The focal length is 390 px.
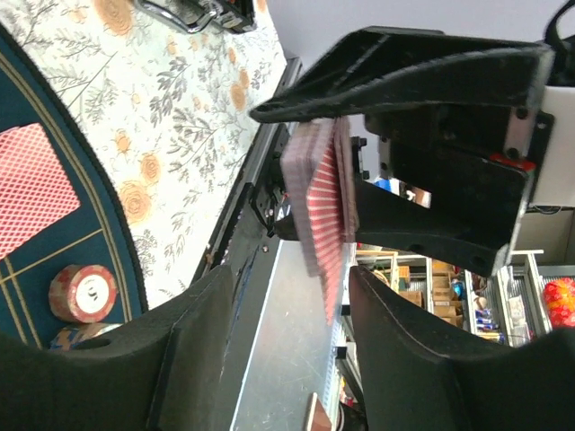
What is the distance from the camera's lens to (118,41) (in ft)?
1.121

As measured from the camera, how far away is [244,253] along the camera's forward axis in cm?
52.4

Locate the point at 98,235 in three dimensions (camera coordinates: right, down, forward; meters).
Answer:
(-0.146, 0.016, 0.301)

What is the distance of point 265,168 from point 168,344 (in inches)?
20.56

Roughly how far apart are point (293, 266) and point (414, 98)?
531 mm

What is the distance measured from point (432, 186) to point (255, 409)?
0.420 metres

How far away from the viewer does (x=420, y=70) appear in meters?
0.161

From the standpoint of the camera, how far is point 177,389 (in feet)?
0.248

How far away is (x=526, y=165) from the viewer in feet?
0.579

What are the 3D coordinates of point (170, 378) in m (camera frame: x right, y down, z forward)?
(-0.022, 0.030, 0.071)

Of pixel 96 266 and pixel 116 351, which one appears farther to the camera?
pixel 96 266

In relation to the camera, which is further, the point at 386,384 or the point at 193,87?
the point at 193,87

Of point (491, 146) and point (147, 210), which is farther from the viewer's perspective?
point (147, 210)

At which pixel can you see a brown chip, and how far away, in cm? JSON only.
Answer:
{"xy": [83, 291], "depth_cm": 26.5}

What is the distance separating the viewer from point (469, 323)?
3.791 meters

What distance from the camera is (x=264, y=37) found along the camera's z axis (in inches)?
25.58

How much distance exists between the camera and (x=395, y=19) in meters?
0.708

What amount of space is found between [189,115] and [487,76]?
13.52 inches
